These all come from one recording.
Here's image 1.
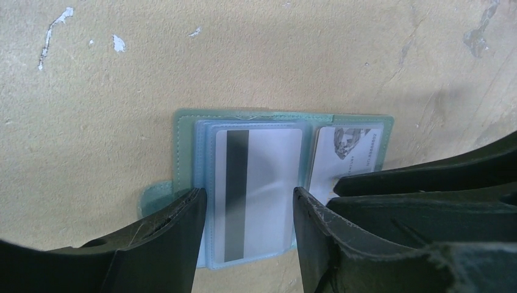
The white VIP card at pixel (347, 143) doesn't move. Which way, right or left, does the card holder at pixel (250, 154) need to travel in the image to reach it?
right
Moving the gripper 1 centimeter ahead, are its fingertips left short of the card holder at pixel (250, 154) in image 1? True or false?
true
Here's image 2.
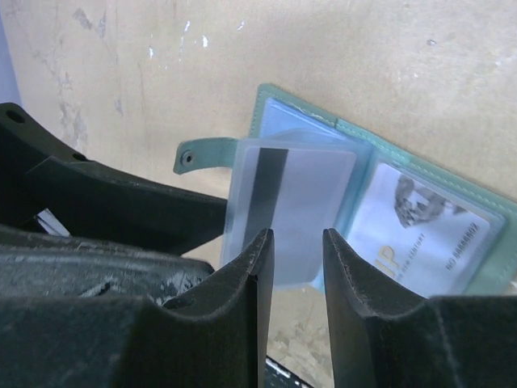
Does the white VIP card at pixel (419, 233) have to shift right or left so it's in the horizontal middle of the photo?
left
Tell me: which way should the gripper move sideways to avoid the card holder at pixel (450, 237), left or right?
left
